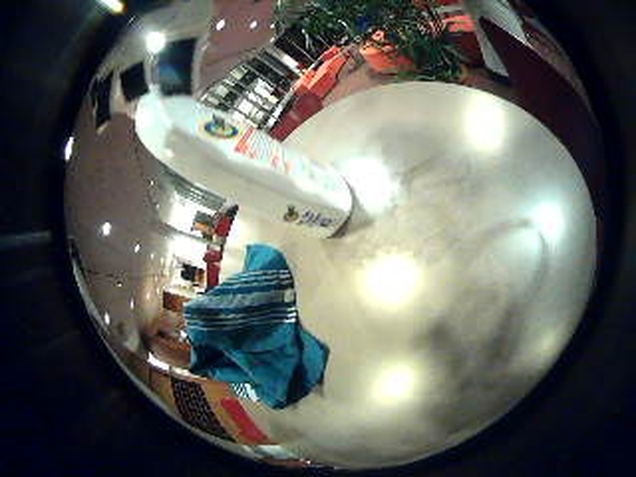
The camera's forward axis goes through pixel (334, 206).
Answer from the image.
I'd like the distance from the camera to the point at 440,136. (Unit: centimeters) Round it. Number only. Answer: 11
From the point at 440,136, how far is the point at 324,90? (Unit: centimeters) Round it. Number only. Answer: 367
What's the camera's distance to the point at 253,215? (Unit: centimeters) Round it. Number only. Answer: 39
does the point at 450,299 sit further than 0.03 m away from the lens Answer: Yes
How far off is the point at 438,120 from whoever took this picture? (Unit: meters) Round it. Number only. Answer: 0.12
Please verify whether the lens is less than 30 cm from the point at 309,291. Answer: Yes
